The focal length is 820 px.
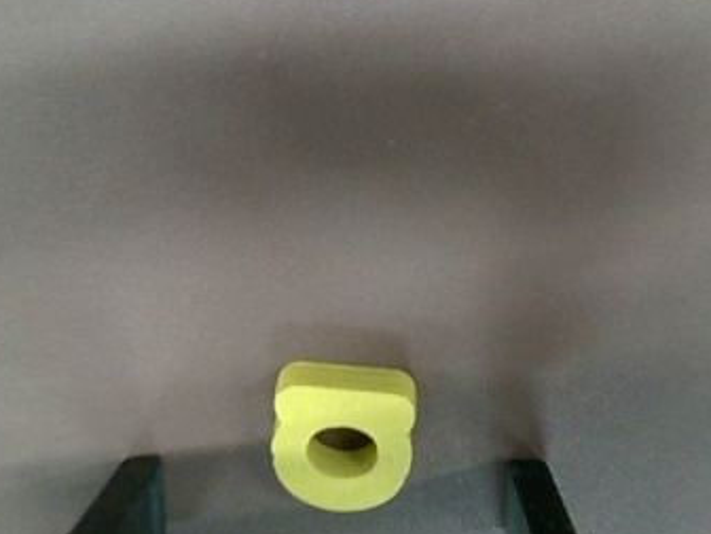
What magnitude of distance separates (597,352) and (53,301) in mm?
93

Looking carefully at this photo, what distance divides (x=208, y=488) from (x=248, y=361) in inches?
1.09

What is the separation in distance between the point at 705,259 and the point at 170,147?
0.090 meters

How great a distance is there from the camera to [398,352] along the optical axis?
0.471 ft

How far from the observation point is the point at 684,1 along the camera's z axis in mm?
118

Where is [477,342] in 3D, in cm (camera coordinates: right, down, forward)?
(2.1, 1.3, 14.2)

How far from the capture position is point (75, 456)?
15.4 cm

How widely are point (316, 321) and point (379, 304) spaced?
11 millimetres

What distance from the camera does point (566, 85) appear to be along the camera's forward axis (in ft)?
0.407

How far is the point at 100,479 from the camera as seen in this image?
156 millimetres

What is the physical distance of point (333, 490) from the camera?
0.147m

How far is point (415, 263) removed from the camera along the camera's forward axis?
0.137 m

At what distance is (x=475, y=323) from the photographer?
5.54 inches

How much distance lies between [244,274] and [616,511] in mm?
82

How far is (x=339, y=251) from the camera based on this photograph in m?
0.136

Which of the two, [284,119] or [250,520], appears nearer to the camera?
[284,119]

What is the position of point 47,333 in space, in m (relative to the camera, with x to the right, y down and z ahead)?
(-0.053, 0.011, 0.144)

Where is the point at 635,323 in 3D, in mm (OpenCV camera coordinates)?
(48, 9, 140)

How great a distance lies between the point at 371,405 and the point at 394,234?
2.9cm

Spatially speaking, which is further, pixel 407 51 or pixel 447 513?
pixel 447 513
